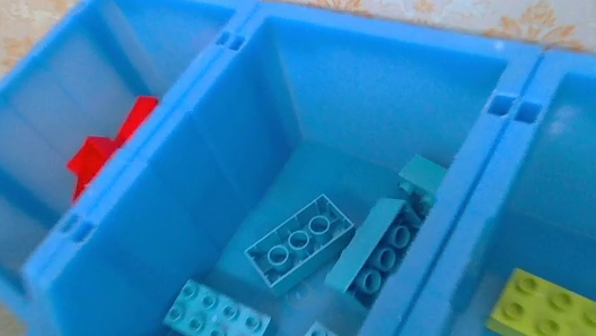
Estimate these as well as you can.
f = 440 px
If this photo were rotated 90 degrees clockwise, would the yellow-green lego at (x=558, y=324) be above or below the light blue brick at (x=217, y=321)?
Below

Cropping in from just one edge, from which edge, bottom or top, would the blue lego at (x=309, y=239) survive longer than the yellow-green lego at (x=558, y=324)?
Bottom

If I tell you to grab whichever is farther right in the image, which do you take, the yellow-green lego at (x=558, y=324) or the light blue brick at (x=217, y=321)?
The yellow-green lego

